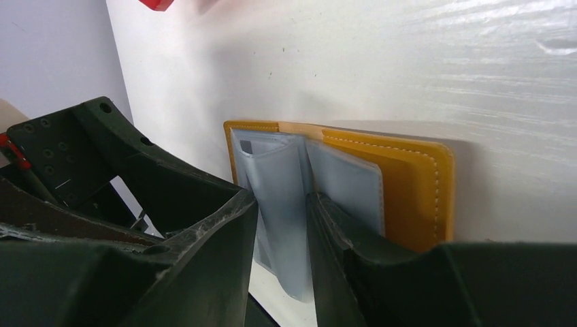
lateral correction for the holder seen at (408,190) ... Right.
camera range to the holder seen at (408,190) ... 0.105 m.
